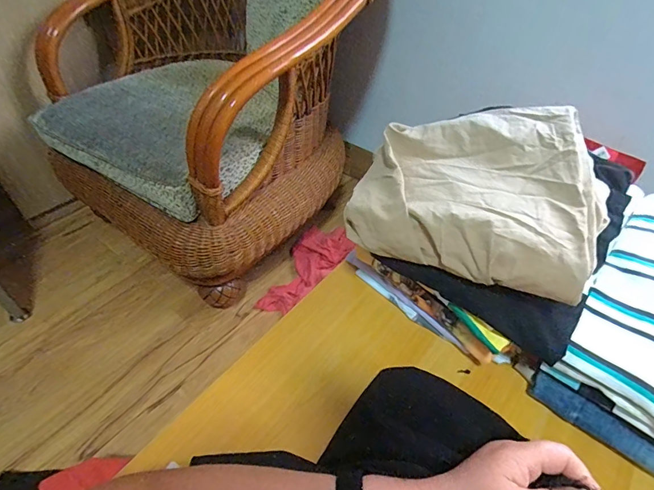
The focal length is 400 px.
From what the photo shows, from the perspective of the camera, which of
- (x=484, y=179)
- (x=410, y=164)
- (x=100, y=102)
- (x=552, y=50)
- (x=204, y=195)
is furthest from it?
(x=100, y=102)

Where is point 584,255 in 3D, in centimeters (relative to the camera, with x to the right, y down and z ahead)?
(21.1, 0.9, 32.7)

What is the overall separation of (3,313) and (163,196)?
23.68 inches

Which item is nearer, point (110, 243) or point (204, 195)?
point (204, 195)

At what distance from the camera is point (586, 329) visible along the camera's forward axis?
1.242 ft

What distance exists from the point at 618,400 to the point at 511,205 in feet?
0.637

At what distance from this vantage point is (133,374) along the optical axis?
97.8cm

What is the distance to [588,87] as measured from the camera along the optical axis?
91.0 cm

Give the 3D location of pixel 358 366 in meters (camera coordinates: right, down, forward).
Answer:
(0.037, 0.141, 0.465)

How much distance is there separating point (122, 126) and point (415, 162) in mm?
774

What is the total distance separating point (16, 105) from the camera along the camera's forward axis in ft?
3.831

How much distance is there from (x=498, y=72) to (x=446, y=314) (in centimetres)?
80.7

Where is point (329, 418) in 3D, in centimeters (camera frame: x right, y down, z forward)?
(0.3, 18.1, 41.7)

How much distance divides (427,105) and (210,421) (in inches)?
39.23

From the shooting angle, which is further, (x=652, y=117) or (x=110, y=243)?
(x=110, y=243)

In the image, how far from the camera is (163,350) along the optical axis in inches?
40.08

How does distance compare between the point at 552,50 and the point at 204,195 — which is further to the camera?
the point at 552,50

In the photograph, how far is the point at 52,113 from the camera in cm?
98.8

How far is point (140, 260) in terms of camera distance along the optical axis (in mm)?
1241

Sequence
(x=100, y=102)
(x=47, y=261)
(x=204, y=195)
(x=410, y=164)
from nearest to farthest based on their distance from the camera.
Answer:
1. (x=410, y=164)
2. (x=204, y=195)
3. (x=100, y=102)
4. (x=47, y=261)

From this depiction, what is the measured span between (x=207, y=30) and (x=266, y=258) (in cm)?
76.8

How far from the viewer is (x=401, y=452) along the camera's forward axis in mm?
371

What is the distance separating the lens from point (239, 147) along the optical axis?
2.975 feet
